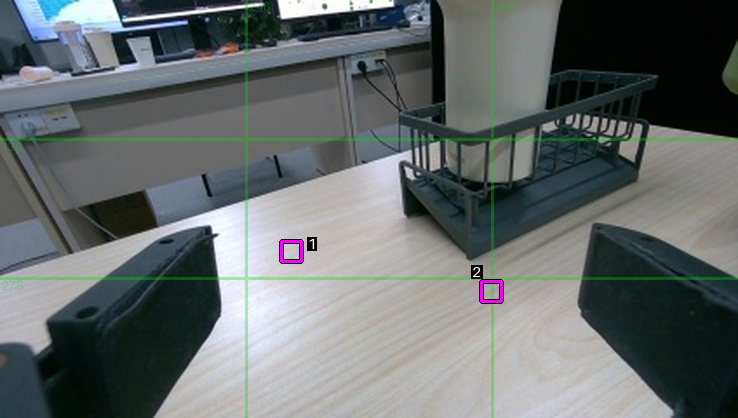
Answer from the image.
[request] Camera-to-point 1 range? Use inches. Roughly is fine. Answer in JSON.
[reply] {"result_in": 14}
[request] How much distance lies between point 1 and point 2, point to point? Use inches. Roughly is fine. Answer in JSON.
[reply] {"result_in": 7}
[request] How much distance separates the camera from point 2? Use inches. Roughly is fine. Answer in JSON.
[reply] {"result_in": 11}
